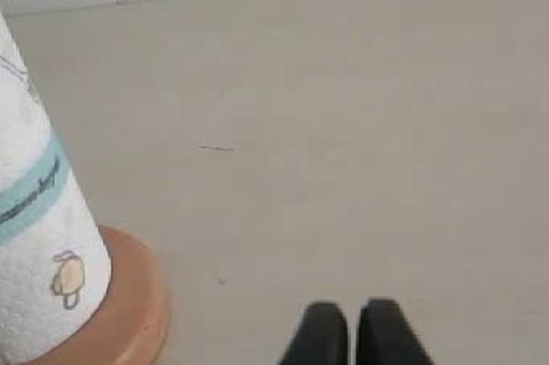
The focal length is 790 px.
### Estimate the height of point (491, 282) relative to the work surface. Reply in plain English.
It's 0.0 inches up.

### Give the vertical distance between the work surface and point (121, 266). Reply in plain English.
Its height is 0.8 inches.

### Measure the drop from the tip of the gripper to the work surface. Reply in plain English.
The drop is 6.8 inches.

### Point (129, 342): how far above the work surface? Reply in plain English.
It's 0.6 inches up.

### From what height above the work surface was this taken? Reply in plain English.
The camera is at 10.4 inches.

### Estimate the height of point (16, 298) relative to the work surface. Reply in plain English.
It's 2.1 inches up.

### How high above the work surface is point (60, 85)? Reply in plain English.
Its height is 0.0 inches.

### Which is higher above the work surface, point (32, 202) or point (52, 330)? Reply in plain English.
It's point (32, 202).

